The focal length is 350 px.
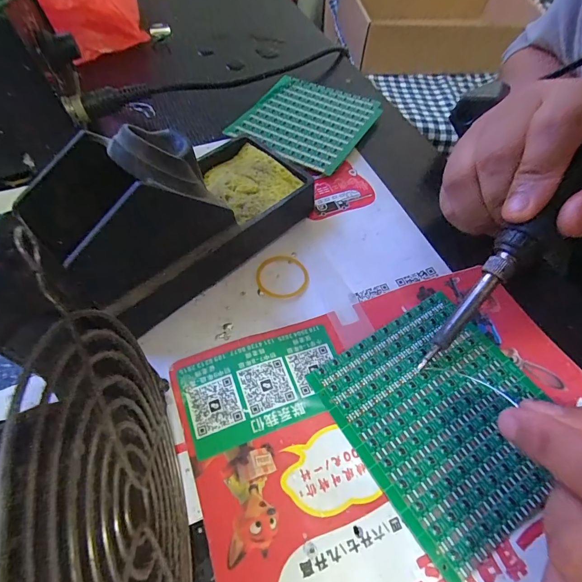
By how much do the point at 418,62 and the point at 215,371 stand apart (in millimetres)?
820

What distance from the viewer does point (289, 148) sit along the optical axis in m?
0.267

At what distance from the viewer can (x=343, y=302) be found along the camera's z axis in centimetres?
20.2

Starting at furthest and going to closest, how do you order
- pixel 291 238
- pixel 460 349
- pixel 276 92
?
pixel 276 92
pixel 291 238
pixel 460 349

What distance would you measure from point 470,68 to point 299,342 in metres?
0.875

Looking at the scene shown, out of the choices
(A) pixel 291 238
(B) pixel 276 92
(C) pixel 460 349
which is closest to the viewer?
(C) pixel 460 349

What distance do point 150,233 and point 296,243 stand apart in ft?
0.305

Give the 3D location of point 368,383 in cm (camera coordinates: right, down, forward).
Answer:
(3.9, 4.7, 17.2)

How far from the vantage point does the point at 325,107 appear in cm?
30.2

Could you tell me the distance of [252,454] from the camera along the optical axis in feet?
0.506

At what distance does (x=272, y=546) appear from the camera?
0.135 meters

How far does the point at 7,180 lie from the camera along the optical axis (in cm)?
24.4

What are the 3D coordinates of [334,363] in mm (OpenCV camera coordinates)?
(22, 38, 176)

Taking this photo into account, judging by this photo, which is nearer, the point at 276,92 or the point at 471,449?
the point at 471,449

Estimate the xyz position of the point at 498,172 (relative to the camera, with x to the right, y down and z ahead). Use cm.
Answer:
(9.9, -5.6, 16.9)

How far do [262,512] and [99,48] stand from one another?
416 mm

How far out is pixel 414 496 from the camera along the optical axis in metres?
0.146

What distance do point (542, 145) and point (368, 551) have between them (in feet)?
0.603

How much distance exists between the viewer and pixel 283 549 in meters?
0.134

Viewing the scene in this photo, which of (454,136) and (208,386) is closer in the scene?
(208,386)

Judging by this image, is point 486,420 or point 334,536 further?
point 486,420

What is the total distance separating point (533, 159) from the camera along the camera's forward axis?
155mm

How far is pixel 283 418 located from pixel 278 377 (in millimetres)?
20
